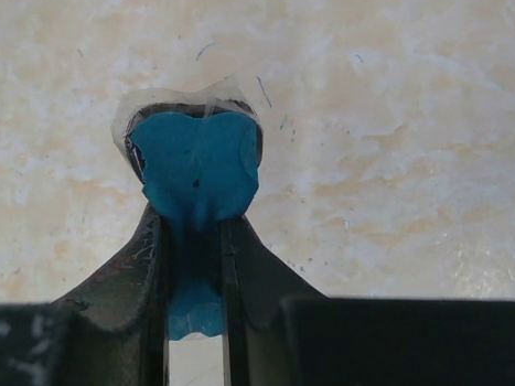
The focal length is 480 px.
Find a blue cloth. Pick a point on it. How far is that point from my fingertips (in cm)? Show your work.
Where the fingertips would meet: at (204, 212), depth: about 14.9 cm
Blue cloth: at (195, 149), depth: about 12.0 cm
Ahead = object depth - fingertip depth = 12.0 - 14.9 = -2.9 cm
Right of the fingertips: about -0.1 cm
Down from the fingertips: about -2.0 cm
Total distance = sqrt(ahead^2 + right^2 + down^2) = sqrt((-2.9)^2 + (-0.1)^2 + (-2.0)^2) = 3.5 cm
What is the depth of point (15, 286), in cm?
36.2
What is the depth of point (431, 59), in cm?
30.2
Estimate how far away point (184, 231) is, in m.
0.123
